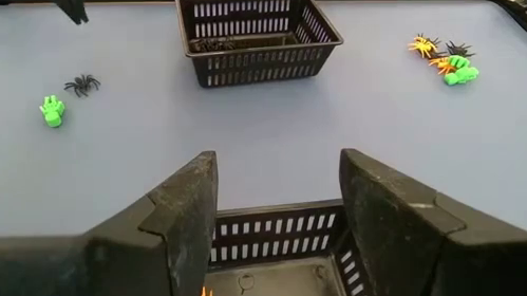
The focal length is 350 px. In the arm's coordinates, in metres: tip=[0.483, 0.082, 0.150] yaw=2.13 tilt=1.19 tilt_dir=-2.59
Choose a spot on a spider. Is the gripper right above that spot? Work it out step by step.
Spider: pixel (81, 82)
Where the gripper would land: below the picture
Offset right in the picture ≈ -0.173 m
Offset up in the picture ≈ 0.211 m
Picture right, in the arm's axes = (cos(yaw), sin(yaw)) = (cos(2.13), sin(2.13)) = (-0.531, 0.848)
Picture up, in the arm's axes = (-sin(yaw), cos(yaw)) = (-0.848, -0.531)
Move = offset right × picture right + offset up × picture up = -0.173 × (-0.531, 0.848) + 0.211 × (-0.848, -0.531) = (-0.087, -0.259) m
Target = tip + move = (0.483, 0.082) + (-0.087, -0.259) = (0.396, -0.177) m
Length of the move = √((-0.087)² + (-0.259)²) = 0.273 m
Lined up (within 0.02 m)? 0.273 ≥ 0.02, so no
